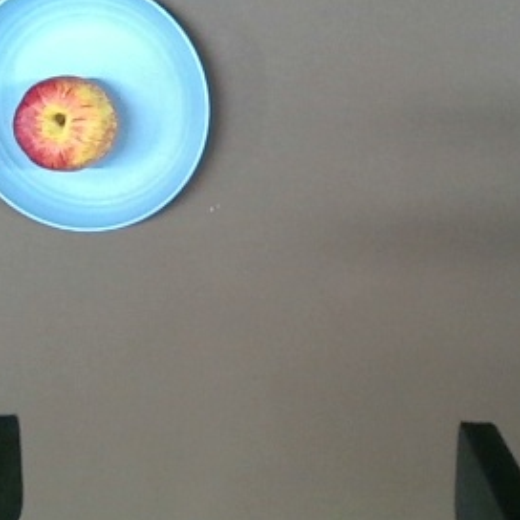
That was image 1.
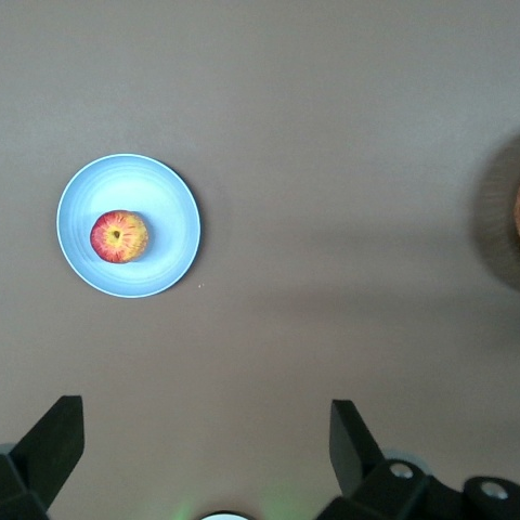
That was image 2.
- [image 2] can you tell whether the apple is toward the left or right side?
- left
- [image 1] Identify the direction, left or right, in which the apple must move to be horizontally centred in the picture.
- right
